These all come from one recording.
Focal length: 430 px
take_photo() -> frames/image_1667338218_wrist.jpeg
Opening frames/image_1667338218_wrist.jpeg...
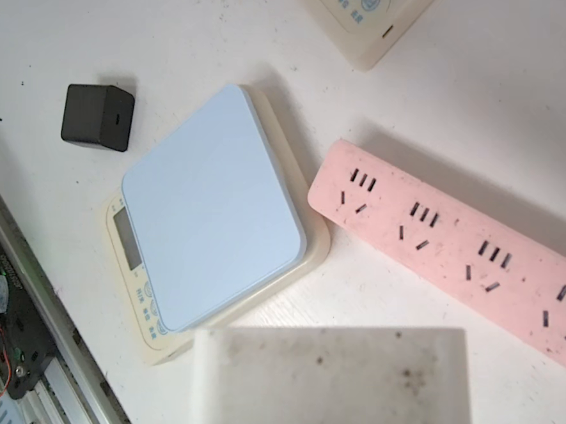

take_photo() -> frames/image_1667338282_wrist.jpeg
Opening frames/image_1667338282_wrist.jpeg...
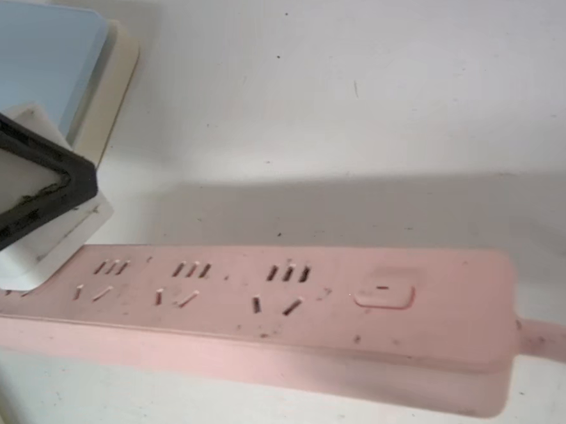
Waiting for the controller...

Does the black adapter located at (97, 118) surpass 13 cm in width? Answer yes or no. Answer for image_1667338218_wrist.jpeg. No
